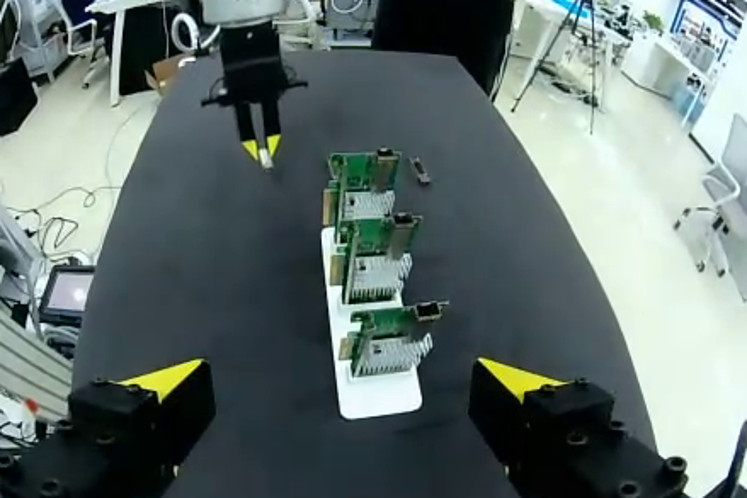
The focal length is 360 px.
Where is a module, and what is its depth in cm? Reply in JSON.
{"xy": [371, 260], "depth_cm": 29.8}
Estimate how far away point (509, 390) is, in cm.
8.9
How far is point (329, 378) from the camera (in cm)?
33.4
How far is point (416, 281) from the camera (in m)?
0.407
